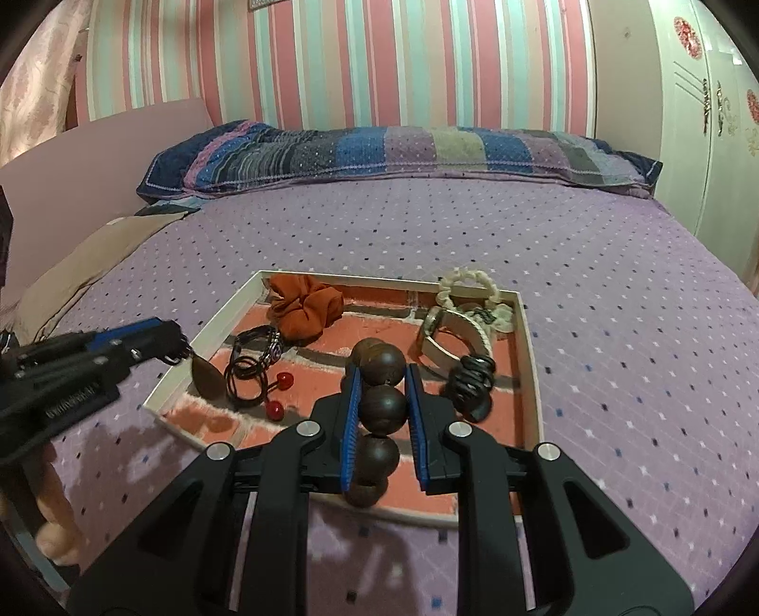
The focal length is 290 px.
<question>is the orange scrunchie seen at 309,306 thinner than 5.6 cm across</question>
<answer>no</answer>
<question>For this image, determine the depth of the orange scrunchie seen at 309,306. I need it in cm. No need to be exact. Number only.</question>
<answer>30</answer>
